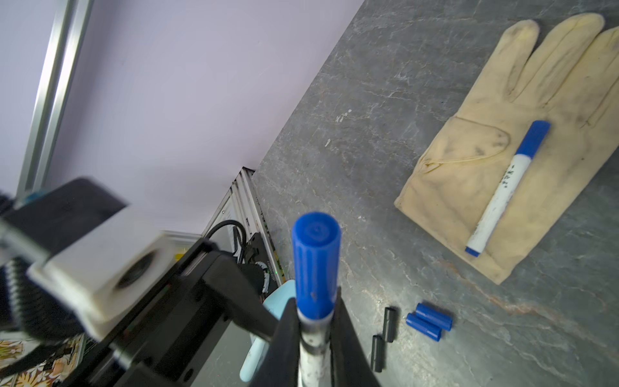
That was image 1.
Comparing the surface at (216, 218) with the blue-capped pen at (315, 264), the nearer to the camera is the blue-capped pen at (315, 264).
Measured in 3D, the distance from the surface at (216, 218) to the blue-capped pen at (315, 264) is 71.1 cm.
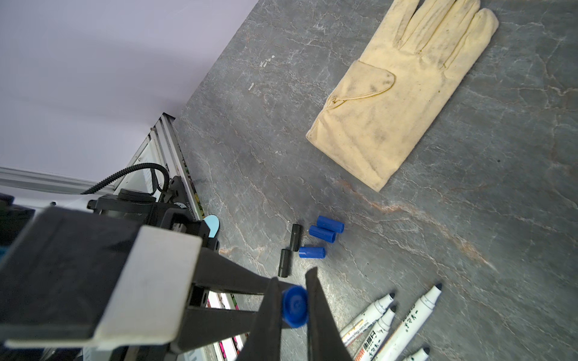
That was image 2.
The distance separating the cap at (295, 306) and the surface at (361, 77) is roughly 28.6 cm.
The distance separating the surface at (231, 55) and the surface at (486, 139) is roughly 49.2 cm.
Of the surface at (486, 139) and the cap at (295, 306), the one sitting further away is the surface at (486, 139).
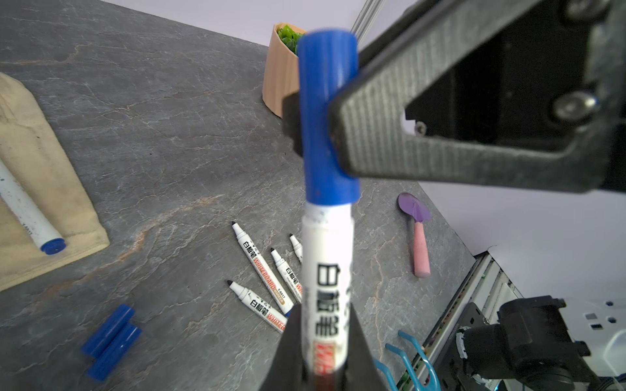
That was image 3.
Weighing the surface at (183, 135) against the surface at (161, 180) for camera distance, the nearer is the surface at (161, 180).
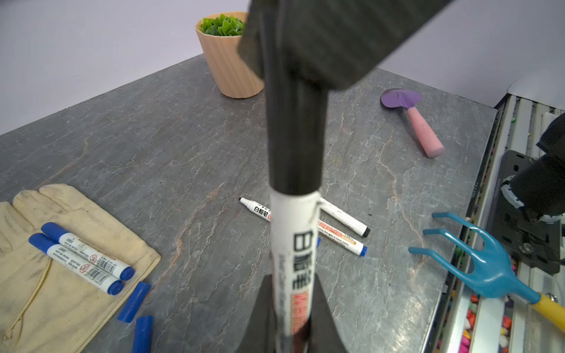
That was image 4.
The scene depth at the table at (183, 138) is 37.0 cm.
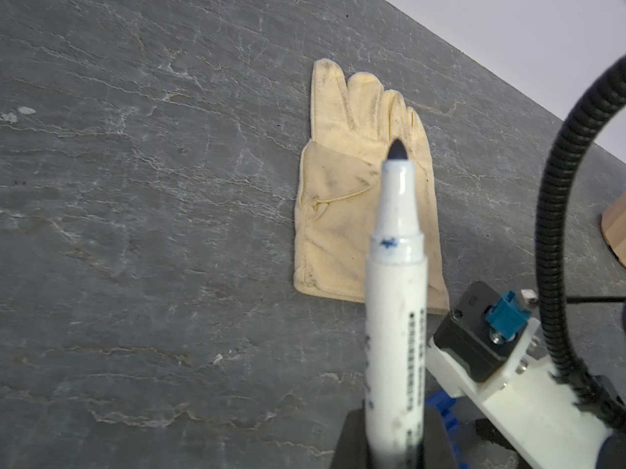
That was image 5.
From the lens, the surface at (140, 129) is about 27.2 cm away.
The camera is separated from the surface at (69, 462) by 18.0 cm.
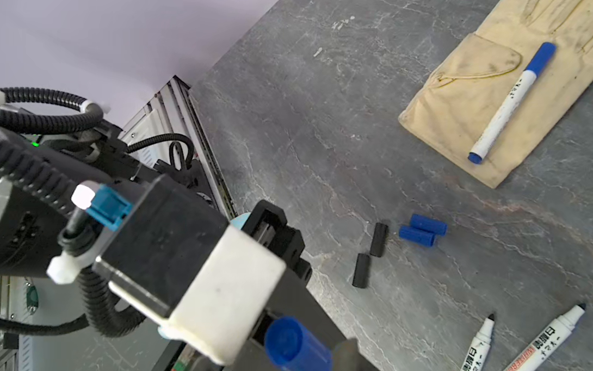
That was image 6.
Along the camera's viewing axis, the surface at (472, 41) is 43.4 cm out.
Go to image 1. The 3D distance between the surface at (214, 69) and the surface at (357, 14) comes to 32.1 cm.
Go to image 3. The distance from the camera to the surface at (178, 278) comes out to 22.3 cm.
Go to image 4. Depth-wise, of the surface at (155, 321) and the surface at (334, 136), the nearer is the surface at (155, 321).
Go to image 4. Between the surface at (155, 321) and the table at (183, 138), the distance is 26.8 cm.
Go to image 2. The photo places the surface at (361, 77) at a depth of 28.4 cm.
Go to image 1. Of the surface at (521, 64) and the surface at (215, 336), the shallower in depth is the surface at (215, 336).
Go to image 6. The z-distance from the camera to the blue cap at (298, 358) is 12.6 cm.
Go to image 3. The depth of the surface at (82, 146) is 24.4 cm.
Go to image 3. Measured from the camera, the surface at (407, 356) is 30.2 cm away.
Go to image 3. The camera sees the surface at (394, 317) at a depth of 32.5 cm.
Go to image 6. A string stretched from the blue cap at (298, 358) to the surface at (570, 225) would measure 32.7 cm.
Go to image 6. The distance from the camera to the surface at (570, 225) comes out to 34.4 cm.
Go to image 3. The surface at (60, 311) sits 17.4 cm from the camera.
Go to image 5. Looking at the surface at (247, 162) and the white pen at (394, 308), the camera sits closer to the white pen at (394, 308).
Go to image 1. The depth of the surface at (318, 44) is 50.7 cm.
